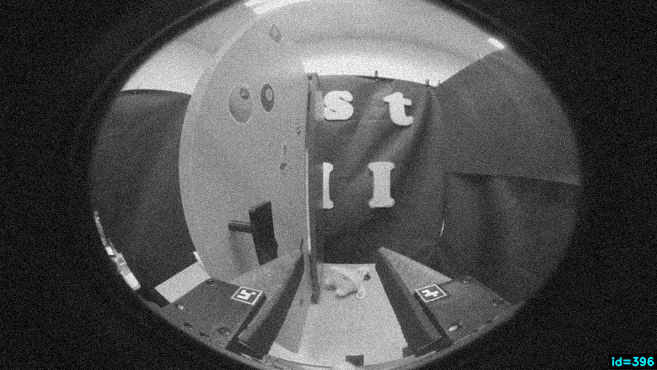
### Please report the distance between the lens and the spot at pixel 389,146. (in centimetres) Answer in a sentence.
In this image, the depth of the spot at pixel 389,146 is roughly 90.5 centimeters.

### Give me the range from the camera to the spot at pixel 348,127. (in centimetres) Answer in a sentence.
From the lens, the spot at pixel 348,127 is about 91.0 centimeters away.

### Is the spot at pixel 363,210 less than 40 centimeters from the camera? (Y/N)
N

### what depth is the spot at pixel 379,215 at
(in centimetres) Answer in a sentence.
The z-distance from the camera to the spot at pixel 379,215 is 97.7 centimeters.

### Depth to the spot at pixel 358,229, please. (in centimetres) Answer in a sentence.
In this image, the depth of the spot at pixel 358,229 is roughly 100.0 centimeters.

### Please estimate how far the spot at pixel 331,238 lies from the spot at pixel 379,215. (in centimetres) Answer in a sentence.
distance from the spot at pixel 331,238 to the spot at pixel 379,215 is roughly 33.9 centimeters

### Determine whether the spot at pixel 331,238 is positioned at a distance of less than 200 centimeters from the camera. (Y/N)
Y

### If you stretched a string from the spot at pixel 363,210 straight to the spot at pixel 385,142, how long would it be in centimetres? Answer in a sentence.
distance from the spot at pixel 363,210 to the spot at pixel 385,142 is roughly 47.9 centimeters

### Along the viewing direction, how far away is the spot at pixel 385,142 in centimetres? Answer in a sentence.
The camera is separated from the spot at pixel 385,142 by 90.4 centimeters.

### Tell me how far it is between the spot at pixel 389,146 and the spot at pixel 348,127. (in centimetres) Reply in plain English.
Straight-line distance, the spot at pixel 389,146 to the spot at pixel 348,127: 27.0 centimeters.

